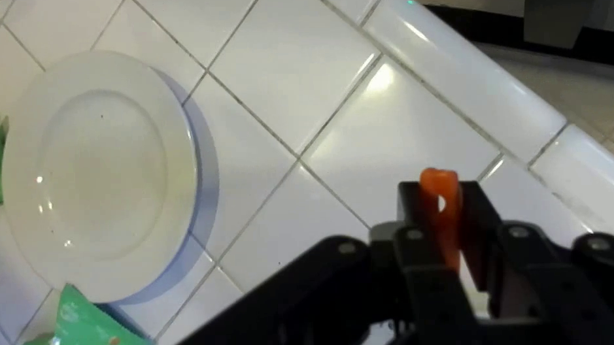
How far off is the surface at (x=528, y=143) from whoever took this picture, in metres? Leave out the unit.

0.31

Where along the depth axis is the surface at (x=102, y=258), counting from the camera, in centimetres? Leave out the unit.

43

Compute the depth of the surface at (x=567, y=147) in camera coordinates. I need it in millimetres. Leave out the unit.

298

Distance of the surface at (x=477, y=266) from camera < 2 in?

No

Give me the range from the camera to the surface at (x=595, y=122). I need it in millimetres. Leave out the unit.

1145

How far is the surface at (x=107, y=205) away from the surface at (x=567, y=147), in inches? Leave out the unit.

15

